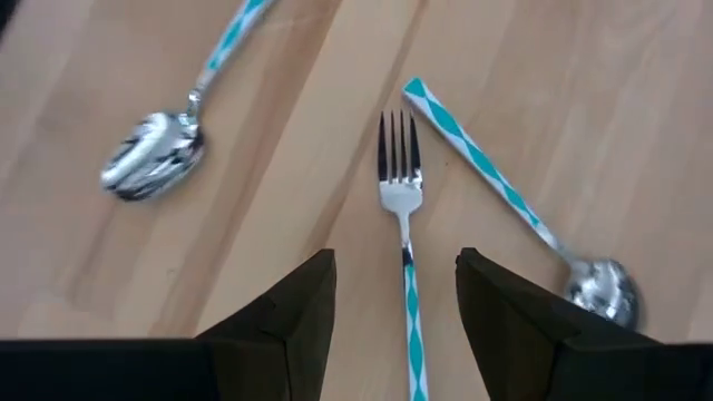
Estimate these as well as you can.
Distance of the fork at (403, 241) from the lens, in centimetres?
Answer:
19.2cm
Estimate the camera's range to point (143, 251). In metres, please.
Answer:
0.201m
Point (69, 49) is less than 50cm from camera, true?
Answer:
yes
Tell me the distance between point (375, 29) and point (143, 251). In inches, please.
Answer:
7.2in
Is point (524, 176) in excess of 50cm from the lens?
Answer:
no
